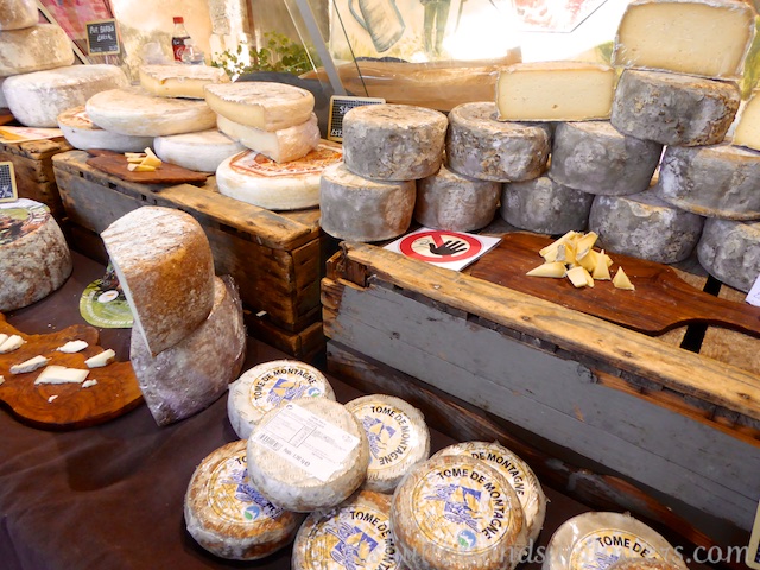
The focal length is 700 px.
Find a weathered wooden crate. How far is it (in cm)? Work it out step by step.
Location: (234, 241)
Opposite edges: (54, 168), (317, 293)
Size in pixels = √((317 − 54)² + (293 − 168)²) = 291 px
Real size ≈ 54.3 cm
Depth = focal length × real size ÷ size in pixels = 700 × 54.3 ÷ 291 = 130.6 cm
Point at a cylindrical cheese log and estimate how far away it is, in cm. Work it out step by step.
Location: (673, 107)
Opposite edges: (613, 102), (735, 113)
Size in pixels = √((735 − 613)² + (113 − 102)²) = 122 px
Real size ≈ 17.3 cm
Depth = focal length × real size ÷ size in pixels = 700 × 17.3 ÷ 122 = 99.3 cm
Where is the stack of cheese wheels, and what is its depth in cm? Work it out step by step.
Location: (175, 311)
Opposite edges: (149, 207), (201, 409)
Size in pixels = √((201 − 149)² + (409 − 207)²) = 209 px
Real size ≈ 32.6 cm
Depth = focal length × real size ÷ size in pixels = 700 × 32.6 ÷ 209 = 109.2 cm
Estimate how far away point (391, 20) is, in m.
1.39
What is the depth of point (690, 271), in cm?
110.9
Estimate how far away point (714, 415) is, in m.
0.88
